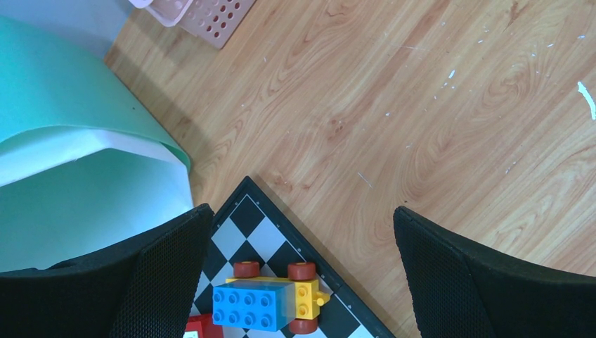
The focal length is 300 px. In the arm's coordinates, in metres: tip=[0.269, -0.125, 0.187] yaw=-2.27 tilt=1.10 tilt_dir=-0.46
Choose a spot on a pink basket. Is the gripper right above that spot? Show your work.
Pink basket: at (209, 17)
Where the gripper would land: (377, 218)
Gap right in the picture ≈ -0.184 m
Gap up in the picture ≈ 0.237 m
Picture right, in the arm's axes = (cos(yaw), sin(yaw)) = (cos(-2.27), sin(-2.27)) = (-0.644, -0.765)
Picture up, in the arm's axes = (-sin(yaw), cos(yaw)) = (0.765, -0.644)
Move = gap right · picture right + gap up · picture up = -0.184 · (-0.644, -0.765) + 0.237 · (0.765, -0.644) = (0.300, -0.012) m
New position = tip + move = (0.269, -0.125) + (0.300, -0.012) = (0.569, -0.137) m
Length of the move = √(0.300² + (-0.012)²) = 0.300 m
Lined up (within 0.02 m)? 0.300 ≥ 0.02, so no
